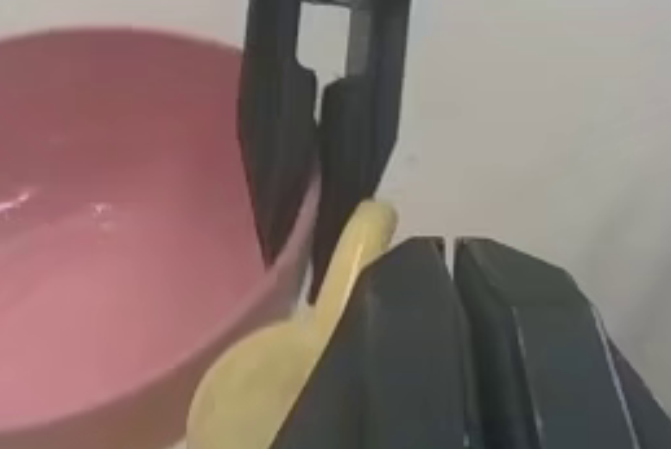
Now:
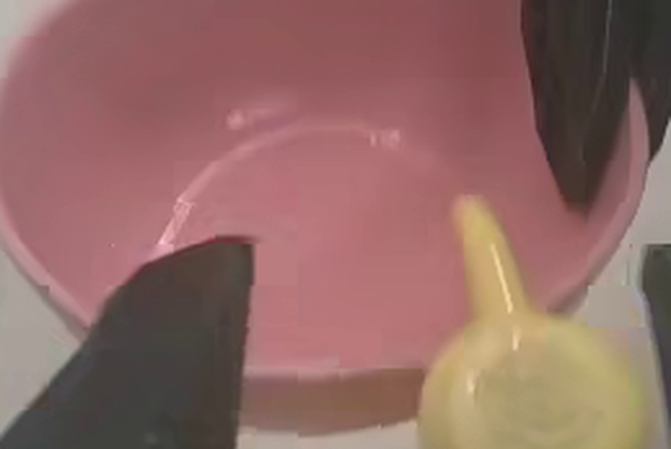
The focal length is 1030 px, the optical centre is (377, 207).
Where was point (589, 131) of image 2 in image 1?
moved
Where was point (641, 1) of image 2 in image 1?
moved
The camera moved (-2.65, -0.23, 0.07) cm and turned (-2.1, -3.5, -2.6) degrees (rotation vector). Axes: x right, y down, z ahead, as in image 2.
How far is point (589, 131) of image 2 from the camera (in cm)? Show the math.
In image 1: it moved, so can't triangulate
Estimated depth: about 20.7 cm
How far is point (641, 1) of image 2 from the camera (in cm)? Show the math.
In image 1: it moved, so can't triangulate
Estimated depth: about 20.0 cm
